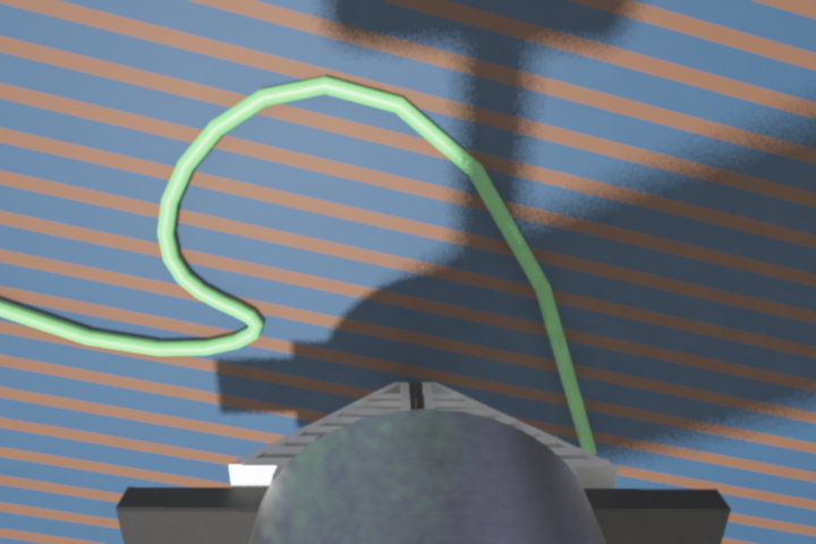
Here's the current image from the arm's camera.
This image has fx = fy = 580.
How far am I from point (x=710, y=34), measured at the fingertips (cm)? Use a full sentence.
Point (x=710, y=34) sits 10.7 cm from the gripper's fingertips.
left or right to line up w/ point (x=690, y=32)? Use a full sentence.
Measured against the claw, point (x=690, y=32) lies right.
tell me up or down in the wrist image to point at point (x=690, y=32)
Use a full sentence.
In the gripper's camera frame, the direction toward point (x=690, y=32) is up.
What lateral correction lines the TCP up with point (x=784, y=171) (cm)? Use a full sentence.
The lateral move that lines the hand up with point (x=784, y=171) is 8.7 cm right.
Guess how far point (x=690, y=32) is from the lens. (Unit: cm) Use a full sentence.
The photo places point (x=690, y=32) at a depth of 12.5 cm.
